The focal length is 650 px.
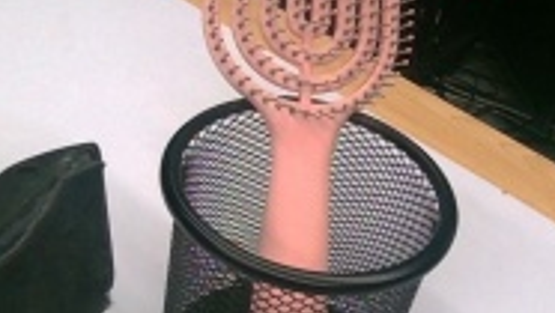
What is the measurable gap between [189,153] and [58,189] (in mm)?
126

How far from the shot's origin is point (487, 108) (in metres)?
1.843

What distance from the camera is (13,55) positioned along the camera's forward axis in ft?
1.331

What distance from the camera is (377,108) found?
459mm

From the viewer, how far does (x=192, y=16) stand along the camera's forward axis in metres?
0.497

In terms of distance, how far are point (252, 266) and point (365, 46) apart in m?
0.101

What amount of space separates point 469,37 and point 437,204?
74.52 inches

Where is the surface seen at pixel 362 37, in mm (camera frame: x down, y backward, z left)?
(-43, -231, -31)

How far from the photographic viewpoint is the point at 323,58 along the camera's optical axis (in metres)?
0.227

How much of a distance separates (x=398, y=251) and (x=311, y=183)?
0.147ft

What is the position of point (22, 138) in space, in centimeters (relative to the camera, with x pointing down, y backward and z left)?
(-1.0, -34.5, 12.9)

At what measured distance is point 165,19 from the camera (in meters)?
0.481

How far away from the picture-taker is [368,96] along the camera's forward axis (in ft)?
0.745

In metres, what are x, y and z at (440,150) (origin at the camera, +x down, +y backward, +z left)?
(-0.004, -0.435, -0.112)

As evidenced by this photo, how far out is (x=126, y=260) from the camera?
11.48 inches

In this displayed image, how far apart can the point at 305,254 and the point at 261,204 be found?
0.041 meters

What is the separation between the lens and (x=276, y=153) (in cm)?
21.6
